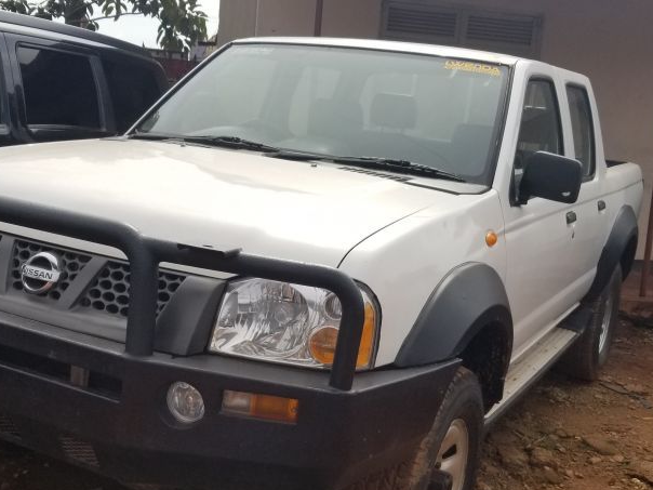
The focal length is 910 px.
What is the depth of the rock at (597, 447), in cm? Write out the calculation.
Edge pixels: (582, 437), (618, 452)
Real size ≈ 20.0 cm
Size in the image = √((618 - 582)² + (452 - 437)²) = 39 px
Depth = focal length · real size / size in the image = 910 · 20.0 / 39 = 466.7 cm
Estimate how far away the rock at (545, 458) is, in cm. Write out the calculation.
Edge pixels: (529, 458), (557, 458)
Real size ≈ 13.7 cm
Size in the image = 557 - 529 = 28 px
Depth = focal length · real size / size in the image = 910 · 13.7 / 28 = 445.2 cm
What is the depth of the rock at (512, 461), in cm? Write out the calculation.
Edge pixels: (499, 459), (527, 459)
Real size ≈ 13.8 cm
Size in the image = 527 - 499 = 28 px
Depth = focal length · real size / size in the image = 910 · 13.8 / 28 = 448.5 cm
